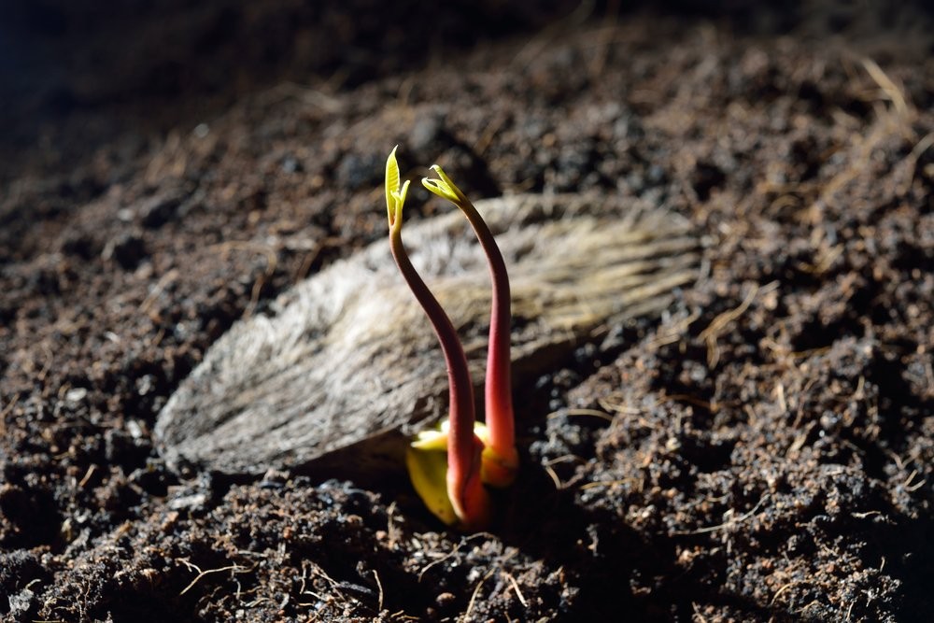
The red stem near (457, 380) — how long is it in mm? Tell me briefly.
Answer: 68 mm.
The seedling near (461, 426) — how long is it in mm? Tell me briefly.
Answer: 86 mm.
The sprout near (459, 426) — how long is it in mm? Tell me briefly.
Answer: 92 mm.
